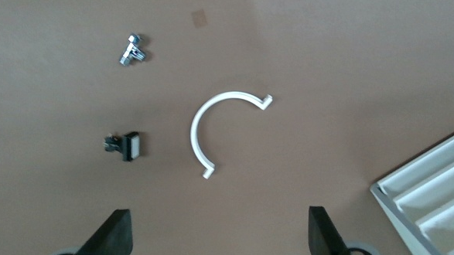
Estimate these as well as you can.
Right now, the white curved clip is 0.388 metres from the gripper tips.
